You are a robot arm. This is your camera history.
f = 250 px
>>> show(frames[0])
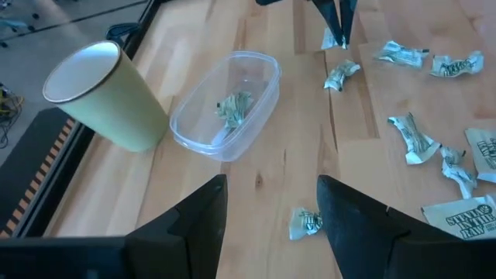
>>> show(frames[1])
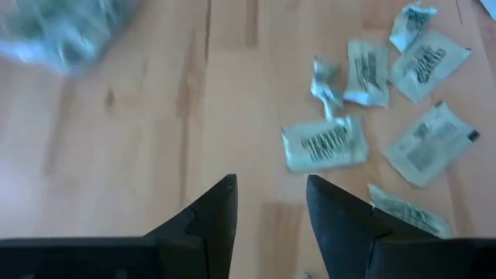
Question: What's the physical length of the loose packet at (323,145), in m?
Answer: 0.059 metres

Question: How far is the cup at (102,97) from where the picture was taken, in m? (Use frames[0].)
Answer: 0.258 metres

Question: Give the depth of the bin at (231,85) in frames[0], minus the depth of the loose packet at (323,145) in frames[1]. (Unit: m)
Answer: 0.178 metres

